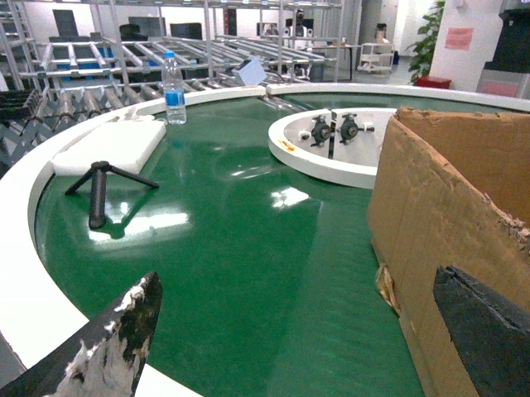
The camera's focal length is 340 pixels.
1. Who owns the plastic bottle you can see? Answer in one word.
Unknown
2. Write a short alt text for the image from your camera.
A cardboard box and a plastic bottle on a curved green surface with white edges, in a room with glass partitions.
3. How far ahead along the tool axis is the belt at [248, 248] from the TCP?
33.4 cm
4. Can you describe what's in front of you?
I see a green surface with white curved edges, with an open cardboard box on the right and a clear bottle with a blue cap and label further back. A white flat item and a black stand-like object are on the left. Behind them are metal rollers and glass partitions.
5. lateral offset of the belt at [248, 248] from the gripper fingers?
4.7 cm left
